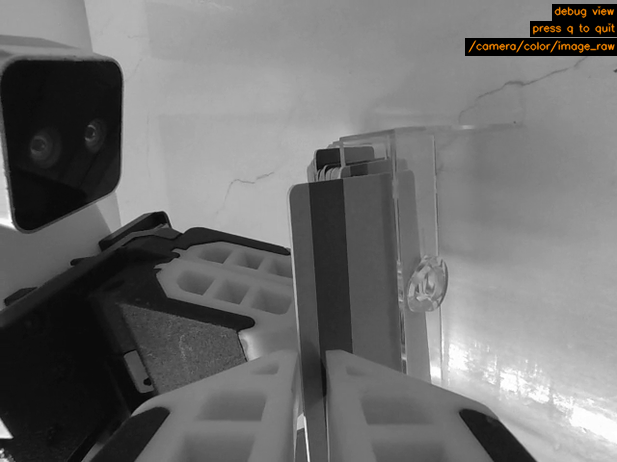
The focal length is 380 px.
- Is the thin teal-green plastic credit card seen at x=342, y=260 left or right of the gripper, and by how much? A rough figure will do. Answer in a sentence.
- The off-center distance of the thin teal-green plastic credit card seen at x=342, y=260 from the gripper centerline is 8 mm right.
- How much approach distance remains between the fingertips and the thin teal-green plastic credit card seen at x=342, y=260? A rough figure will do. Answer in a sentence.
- Counting only the direction the gripper points, the thin teal-green plastic credit card seen at x=342, y=260 is ahead of the jaw tips by 13 mm.
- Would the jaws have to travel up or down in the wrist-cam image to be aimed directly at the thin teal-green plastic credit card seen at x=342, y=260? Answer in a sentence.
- In the camera picture, the jaws need to travel toward the thin teal-green plastic credit card seen at x=342, y=260 by going up.
